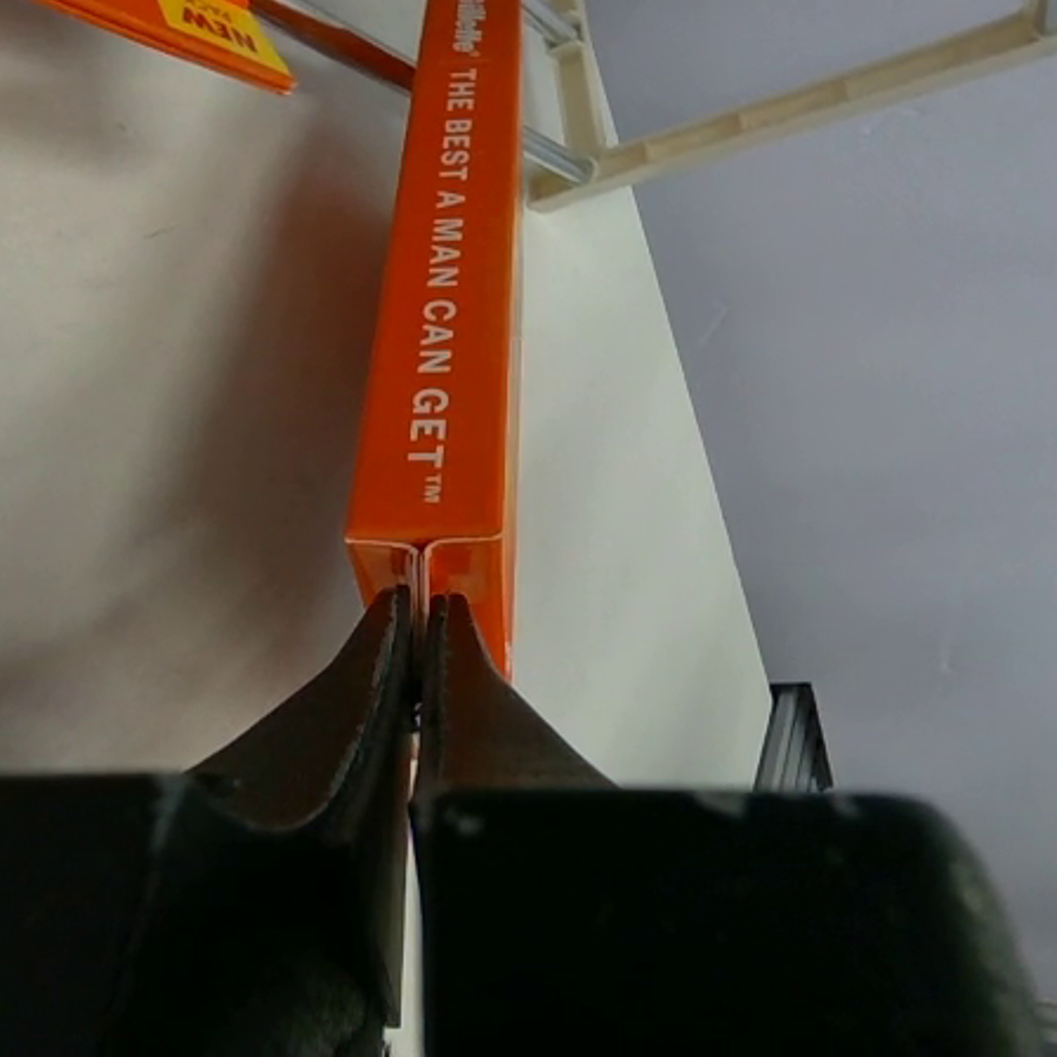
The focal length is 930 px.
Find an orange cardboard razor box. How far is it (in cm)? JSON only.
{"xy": [432, 484], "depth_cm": 14.7}
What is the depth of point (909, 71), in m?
0.314
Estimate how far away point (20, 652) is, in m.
0.169
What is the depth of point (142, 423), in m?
0.200
